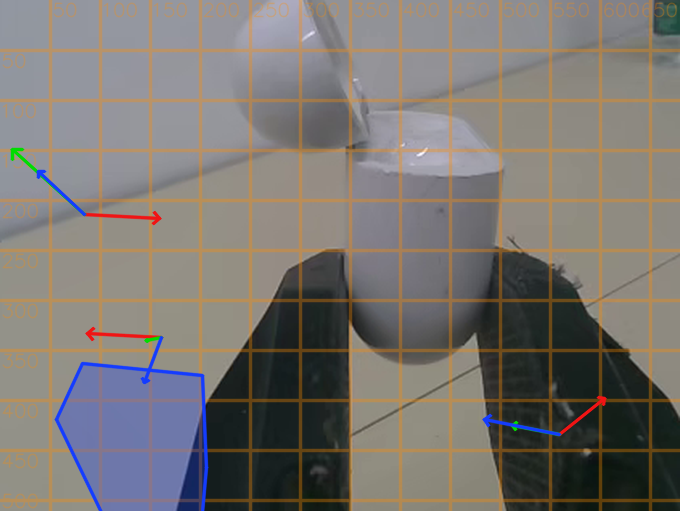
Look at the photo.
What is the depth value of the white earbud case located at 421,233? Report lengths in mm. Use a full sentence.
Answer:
The camera's distance to the white earbud case located at 421,233 comes out to 79 mm.
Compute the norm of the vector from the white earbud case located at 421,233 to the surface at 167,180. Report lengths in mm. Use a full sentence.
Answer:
The 3D distance between the white earbud case located at 421,233 and the surface at 167,180 comes to 613 mm.
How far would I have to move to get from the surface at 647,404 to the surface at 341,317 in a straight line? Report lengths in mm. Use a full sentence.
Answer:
As the crow flies, the surface at 647,404 to the surface at 341,317 is 35 mm.
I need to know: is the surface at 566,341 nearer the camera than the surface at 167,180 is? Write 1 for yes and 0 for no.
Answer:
1
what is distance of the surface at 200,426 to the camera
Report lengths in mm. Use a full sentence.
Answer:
From where the picture was taken, the surface at 200,426 is about 68 mm away.
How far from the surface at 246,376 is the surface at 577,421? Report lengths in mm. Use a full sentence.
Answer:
As the crow flies, the surface at 577,421 to the surface at 246,376 is 35 mm.
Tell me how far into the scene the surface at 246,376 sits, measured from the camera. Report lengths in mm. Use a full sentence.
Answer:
From the viewpoint of this photo, the surface at 246,376 is 71 mm away.
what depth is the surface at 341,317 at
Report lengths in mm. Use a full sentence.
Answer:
The camera's distance to the surface at 341,317 comes out to 77 mm.
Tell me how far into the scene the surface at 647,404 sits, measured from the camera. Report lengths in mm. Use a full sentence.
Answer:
From the lens, the surface at 647,404 is about 64 mm away.
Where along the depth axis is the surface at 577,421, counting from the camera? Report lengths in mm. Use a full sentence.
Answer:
Measured from the camera, the surface at 577,421 is 61 mm away.
